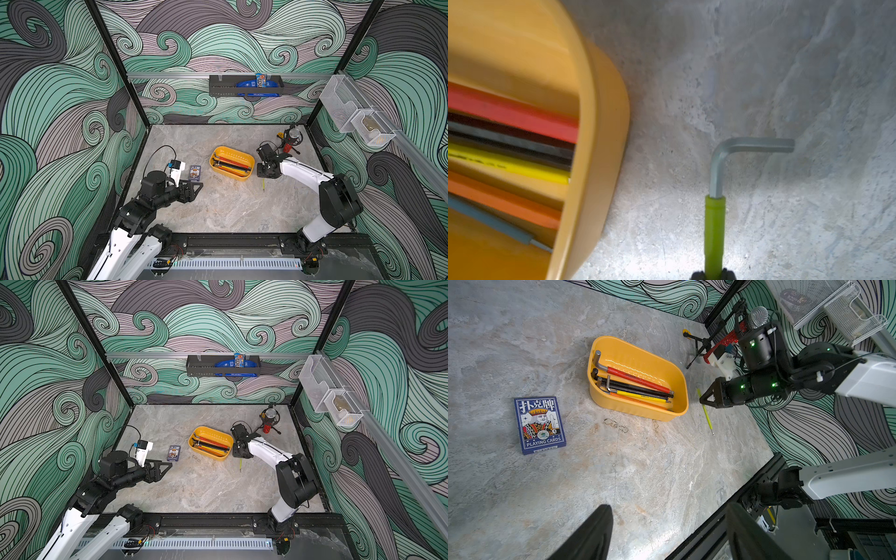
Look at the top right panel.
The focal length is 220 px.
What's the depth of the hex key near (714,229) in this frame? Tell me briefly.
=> 3.2 in or so.
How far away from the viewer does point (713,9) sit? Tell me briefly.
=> 5.2 in from the camera.
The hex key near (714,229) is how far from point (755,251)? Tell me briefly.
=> roughly 3.1 in
